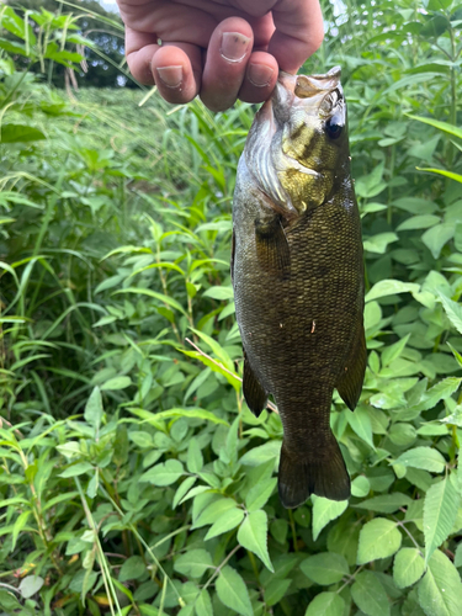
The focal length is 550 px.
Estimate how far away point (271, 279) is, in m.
0.384
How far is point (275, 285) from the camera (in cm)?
38.4
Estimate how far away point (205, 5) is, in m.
0.443
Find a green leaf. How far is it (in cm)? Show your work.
Position in the image: (255, 536)
Endpoints: (249, 513), (270, 571)
Apparent size = sqrt((270 - 249)^2 + (571 - 513)^2) = 62 px
Actual size ≈ 4.5 cm
Distance = focal length * actual size / apparent size = 550 * 4.5 / 62 = 39.9 cm
